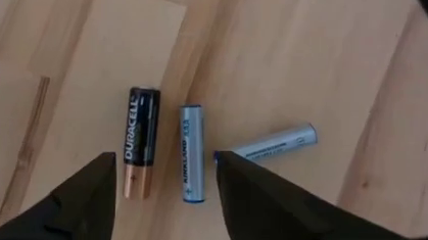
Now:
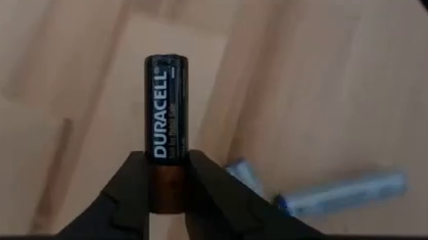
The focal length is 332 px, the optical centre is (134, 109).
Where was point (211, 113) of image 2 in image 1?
[170, 73]
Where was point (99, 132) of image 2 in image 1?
[73, 87]
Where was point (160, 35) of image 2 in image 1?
[128, 1]
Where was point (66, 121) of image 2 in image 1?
[44, 78]
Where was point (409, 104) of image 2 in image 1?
[337, 68]
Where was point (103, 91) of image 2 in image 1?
[76, 51]
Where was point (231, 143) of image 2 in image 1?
[186, 98]
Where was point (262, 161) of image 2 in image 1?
[211, 115]
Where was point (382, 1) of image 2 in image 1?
out of view
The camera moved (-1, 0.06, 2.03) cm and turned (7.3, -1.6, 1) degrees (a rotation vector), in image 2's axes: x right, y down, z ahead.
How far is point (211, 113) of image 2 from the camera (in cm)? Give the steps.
Match in image 1: (170, 73)
Lens distortion: small
Without the rotation = (170, 73) rotated by (-7.3, 1.6, -1) degrees = (179, 115)
Parallax in x = 179 - 211 = -32 px
Pixels from centre = 179 - 134 = 45 px
Depth = (focal length · move right - pixels from centre · move ahead) / parallax = (332 · (-1) - 45 · 2.03) / (-32) = (-332 - 91.35) / (-32) = -423.35 / (-32) = 13.2 cm
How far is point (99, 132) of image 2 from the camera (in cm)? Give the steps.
Match in image 1: (73, 87)
Lens distortion: small
Without the rotation = (73, 87) rotated by (-7.3, 1.6, -1) degrees = (83, 130)
Parallax in x = 83 - 99 = -16 px
Pixels from centre = 83 - 134 = -51 px
Depth = (focal length · move right - pixels from centre · move ahead) / parallax = (332 · (-1) - (-51) · 2.03) / (-16) = (-332 - (-103.53)) / (-16) = -228.47 / (-16) = 14.3 cm
